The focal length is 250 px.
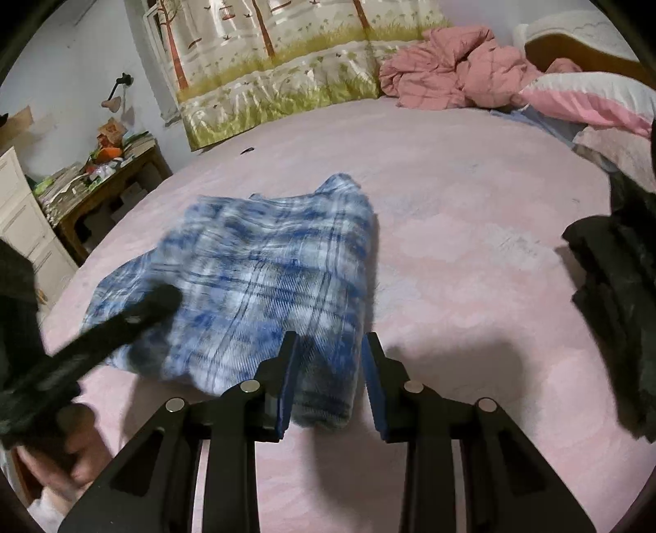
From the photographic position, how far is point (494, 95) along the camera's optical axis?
0.515m

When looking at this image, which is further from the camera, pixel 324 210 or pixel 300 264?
pixel 324 210

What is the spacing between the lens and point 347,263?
0.604 ft

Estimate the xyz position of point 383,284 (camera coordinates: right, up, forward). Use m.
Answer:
(0.049, -0.009, 0.213)

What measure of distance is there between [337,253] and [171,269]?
146 millimetres

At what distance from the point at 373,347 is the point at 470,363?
0.087 meters

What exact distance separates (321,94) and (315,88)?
0.156 ft

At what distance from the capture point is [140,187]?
148.8 cm

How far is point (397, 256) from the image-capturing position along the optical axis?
23.6 centimetres

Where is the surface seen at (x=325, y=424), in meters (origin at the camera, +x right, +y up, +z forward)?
(-0.001, -0.085, 0.124)

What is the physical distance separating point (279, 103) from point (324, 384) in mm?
1457

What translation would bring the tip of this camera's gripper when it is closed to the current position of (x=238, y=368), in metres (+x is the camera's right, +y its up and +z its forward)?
(-0.054, -0.020, 0.008)

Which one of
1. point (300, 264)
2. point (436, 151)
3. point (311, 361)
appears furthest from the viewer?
point (436, 151)

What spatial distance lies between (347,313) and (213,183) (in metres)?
0.657

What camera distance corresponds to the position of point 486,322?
0.156m

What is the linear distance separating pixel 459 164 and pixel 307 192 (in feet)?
0.870

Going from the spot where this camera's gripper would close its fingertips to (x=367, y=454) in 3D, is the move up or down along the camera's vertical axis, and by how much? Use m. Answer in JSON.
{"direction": "down", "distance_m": 0.067}

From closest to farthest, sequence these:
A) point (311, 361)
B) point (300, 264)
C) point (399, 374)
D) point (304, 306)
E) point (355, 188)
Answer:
point (399, 374) < point (311, 361) < point (304, 306) < point (300, 264) < point (355, 188)

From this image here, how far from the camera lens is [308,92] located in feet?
3.578

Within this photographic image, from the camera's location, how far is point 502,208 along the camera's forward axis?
0.805ft

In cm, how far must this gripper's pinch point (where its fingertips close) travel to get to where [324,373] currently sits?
1.9

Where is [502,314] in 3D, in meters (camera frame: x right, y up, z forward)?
(0.132, -0.030, 0.155)

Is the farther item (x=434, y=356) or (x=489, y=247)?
(x=489, y=247)

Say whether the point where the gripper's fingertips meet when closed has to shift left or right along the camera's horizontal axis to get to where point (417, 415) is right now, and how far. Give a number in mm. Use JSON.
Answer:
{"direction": "right", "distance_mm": 26}

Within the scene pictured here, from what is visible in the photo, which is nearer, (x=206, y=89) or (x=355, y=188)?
(x=355, y=188)

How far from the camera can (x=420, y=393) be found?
2.81 inches

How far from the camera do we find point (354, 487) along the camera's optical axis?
10.3cm
